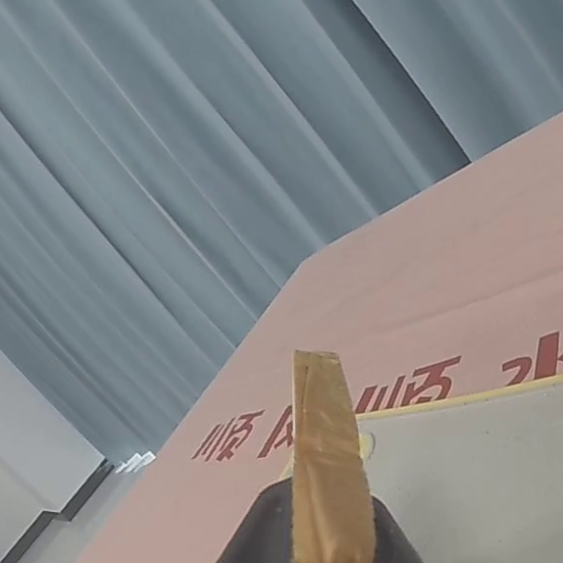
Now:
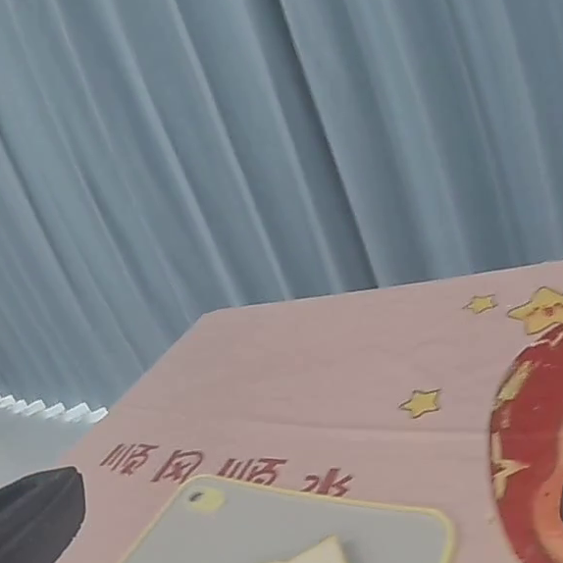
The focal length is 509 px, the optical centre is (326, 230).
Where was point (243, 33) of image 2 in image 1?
out of view
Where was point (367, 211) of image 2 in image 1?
[461, 118]
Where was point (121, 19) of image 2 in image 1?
[140, 14]
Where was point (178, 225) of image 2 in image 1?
[262, 214]
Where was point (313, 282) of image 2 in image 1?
hidden
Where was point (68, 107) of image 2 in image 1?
[117, 129]
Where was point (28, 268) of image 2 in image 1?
[129, 313]
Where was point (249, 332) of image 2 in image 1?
[360, 251]
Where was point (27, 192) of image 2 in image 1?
[105, 234]
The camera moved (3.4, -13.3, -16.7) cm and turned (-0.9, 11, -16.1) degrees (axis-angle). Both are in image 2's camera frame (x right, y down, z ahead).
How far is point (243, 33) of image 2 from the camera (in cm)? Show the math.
Match in image 1: out of view, so can't triangulate
Depth by eye ≈ 109.2 cm
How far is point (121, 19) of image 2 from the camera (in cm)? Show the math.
Match in image 1: (140, 14)
Lens distortion: too large to triangulate
Depth by eye ≈ 122.2 cm
